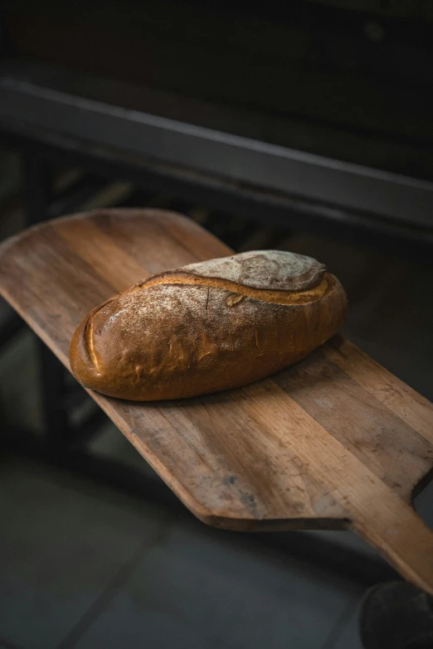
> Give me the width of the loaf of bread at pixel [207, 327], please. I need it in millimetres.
126
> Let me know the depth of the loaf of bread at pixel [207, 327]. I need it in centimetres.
100.3
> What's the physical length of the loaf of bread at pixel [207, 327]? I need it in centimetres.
28.0
